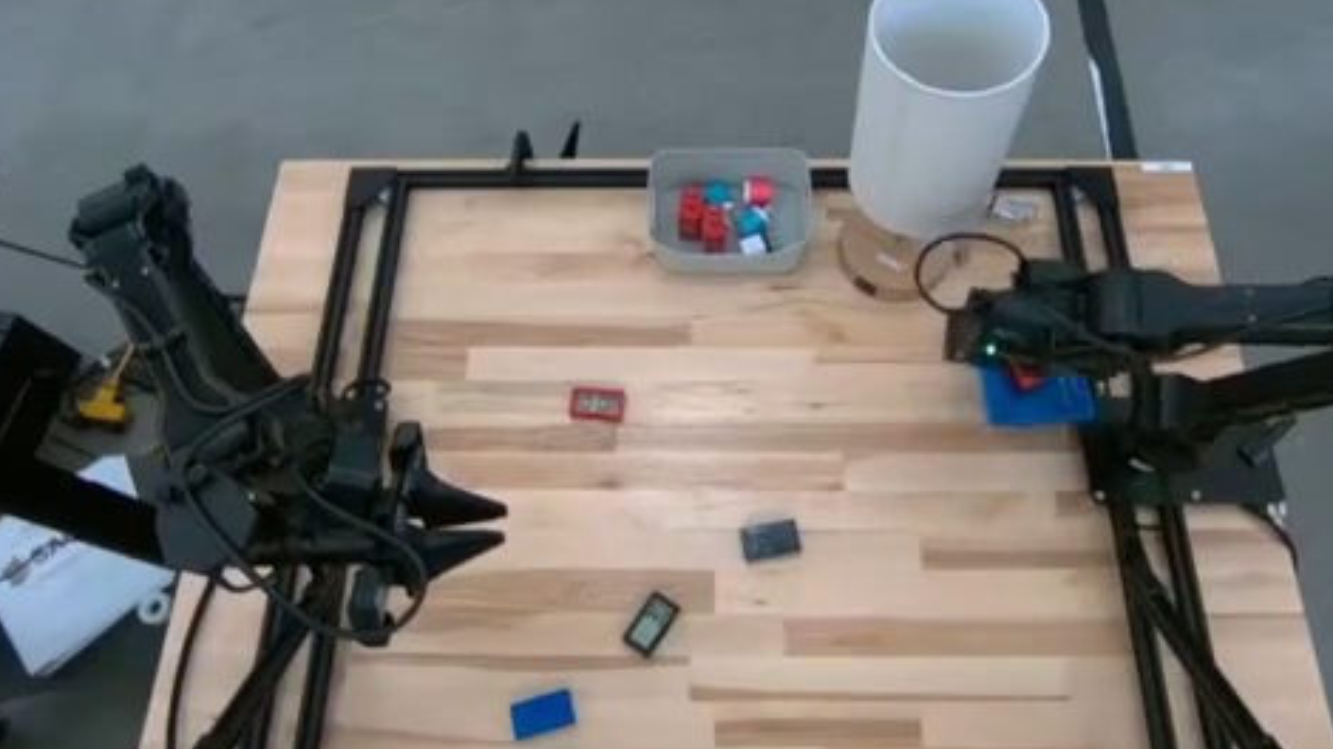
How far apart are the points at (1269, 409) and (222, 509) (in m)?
0.861
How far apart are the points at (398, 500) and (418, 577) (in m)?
0.064
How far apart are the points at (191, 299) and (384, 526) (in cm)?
32.5
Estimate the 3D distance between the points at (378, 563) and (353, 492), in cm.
5.7
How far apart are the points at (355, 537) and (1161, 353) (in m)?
0.646
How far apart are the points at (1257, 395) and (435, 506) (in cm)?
72.8
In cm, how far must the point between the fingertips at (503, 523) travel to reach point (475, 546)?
2.9
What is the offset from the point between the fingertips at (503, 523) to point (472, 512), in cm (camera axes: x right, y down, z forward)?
-2.7, -0.6, 1.1
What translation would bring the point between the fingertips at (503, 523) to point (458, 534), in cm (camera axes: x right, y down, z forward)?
-2.9, 0.3, -2.3
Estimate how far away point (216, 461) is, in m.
0.674
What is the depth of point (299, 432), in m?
0.896
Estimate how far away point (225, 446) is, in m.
0.676
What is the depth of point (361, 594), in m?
0.610
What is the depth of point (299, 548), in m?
0.660
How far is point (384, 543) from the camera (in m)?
0.655
